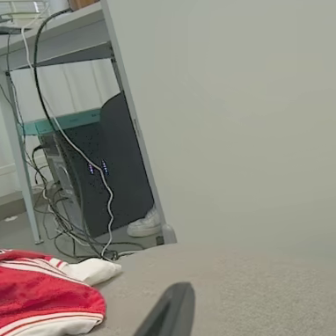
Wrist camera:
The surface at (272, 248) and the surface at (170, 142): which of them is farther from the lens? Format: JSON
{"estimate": "surface at (170, 142)"}
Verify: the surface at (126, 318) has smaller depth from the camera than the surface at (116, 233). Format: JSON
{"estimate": true}
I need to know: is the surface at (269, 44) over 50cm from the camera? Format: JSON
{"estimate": true}
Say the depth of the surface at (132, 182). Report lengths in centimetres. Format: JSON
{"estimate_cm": 177}
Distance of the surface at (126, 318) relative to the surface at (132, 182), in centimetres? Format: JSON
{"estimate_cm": 136}
